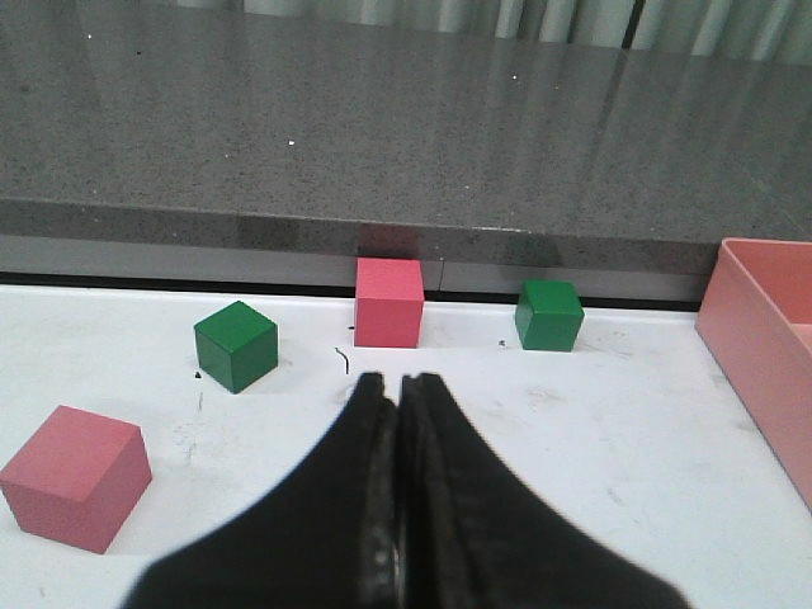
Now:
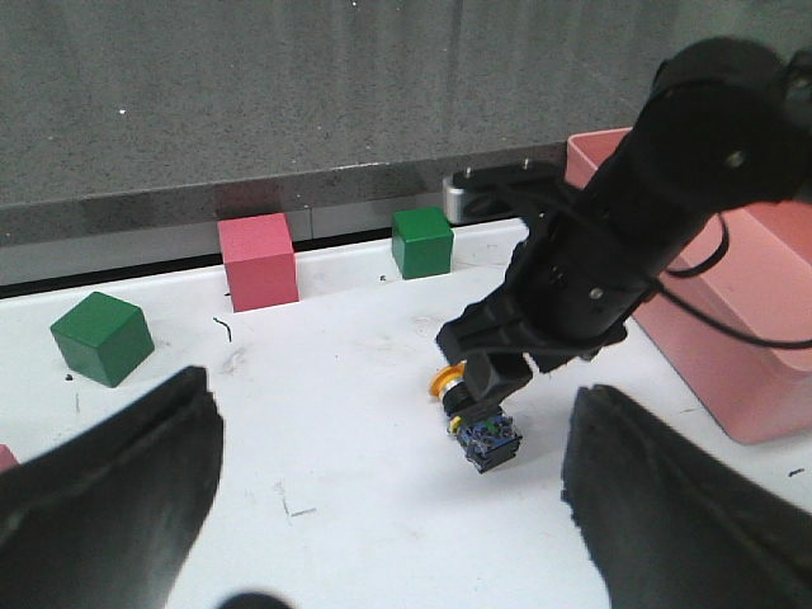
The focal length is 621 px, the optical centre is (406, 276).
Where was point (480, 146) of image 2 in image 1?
[625, 232]
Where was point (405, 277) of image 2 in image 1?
[525, 347]
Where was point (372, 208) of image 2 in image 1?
[501, 272]
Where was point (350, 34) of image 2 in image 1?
[507, 105]
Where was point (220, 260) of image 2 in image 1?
[347, 294]
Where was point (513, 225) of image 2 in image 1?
[646, 317]
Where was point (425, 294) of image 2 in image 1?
[543, 369]
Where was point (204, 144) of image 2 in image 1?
[359, 184]
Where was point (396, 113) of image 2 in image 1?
[543, 185]
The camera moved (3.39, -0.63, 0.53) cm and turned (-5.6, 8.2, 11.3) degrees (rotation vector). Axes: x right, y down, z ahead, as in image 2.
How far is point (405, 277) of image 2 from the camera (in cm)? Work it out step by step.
Same point in image 1: (525, 347)
Lens distortion: small
With the camera's turn undone = (525, 347) rotated by (5.6, -8.2, -11.3) degrees = (440, 270)
Parallax in x = 440 - 405 = 35 px
Pixels from centre = 440 - 406 = 34 px
Depth = (focal length * move right - pixels from centre * move ahead) / parallax = (621 * 3.39 - 34 * 0.53) / 35 = (2105.19 - 18.02) / 35 = 2087.17 / 35 = 59.6 cm
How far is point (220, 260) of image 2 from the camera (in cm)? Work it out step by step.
Same point in image 1: (347, 294)
Lens distortion: small
With the camera's turn undone = (347, 294) rotated by (5.6, -8.2, -11.3) degrees = (255, 254)
Parallax in x = 255 - 220 = 35 px
Pixels from centre = 255 - 406 = -151 px
Depth = (focal length * move right - pixels from centre * move ahead) / parallax = (621 * 3.39 - (-151) * 0.53) / 35 = (2105.19 - (-80.03)) / 35 = 2185.22 / 35 = 62.4 cm
